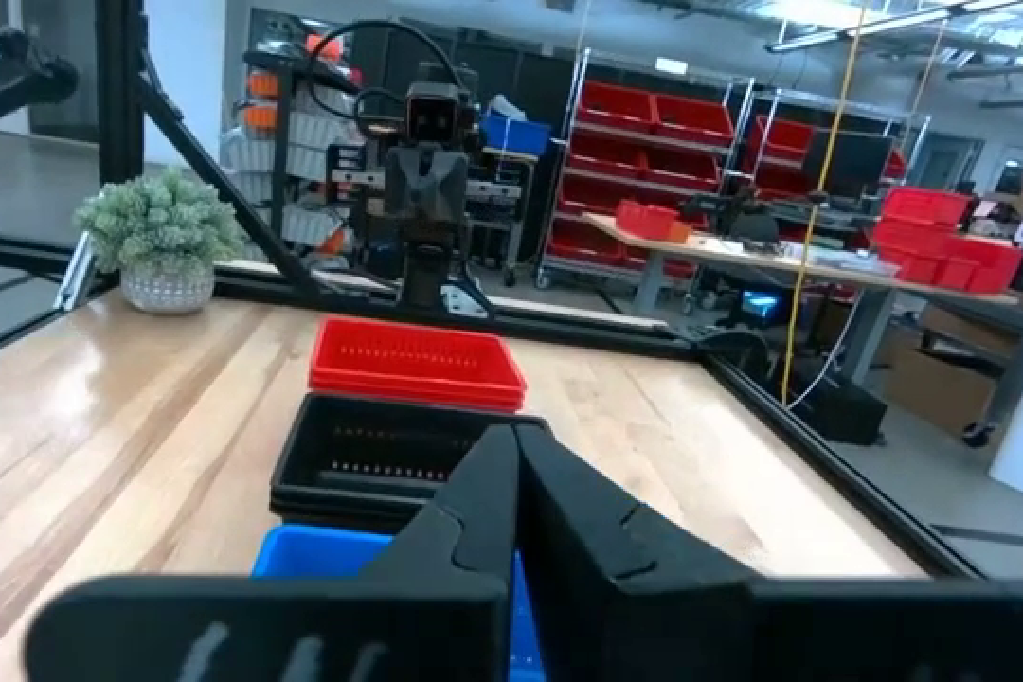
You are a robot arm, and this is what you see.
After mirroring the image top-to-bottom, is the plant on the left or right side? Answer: left
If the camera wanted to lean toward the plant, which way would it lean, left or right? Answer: left
